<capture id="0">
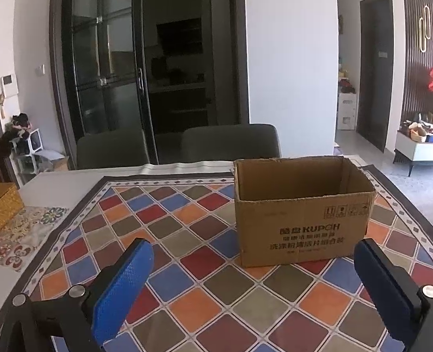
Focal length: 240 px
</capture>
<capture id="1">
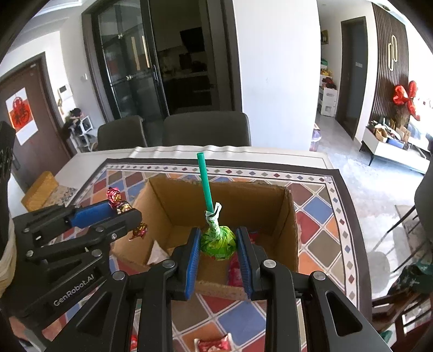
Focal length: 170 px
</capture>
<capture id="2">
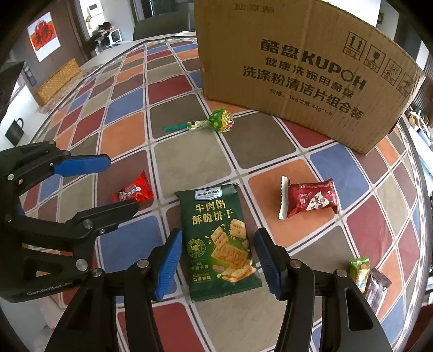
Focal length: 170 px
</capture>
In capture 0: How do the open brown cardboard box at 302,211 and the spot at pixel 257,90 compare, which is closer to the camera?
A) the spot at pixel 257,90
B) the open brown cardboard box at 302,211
B
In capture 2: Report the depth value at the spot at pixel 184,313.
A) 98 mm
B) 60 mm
A
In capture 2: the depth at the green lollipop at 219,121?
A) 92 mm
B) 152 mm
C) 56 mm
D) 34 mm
B
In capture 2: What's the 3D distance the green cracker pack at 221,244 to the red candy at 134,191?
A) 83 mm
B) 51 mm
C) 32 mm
A
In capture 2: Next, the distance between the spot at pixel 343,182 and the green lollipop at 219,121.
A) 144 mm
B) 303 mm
A
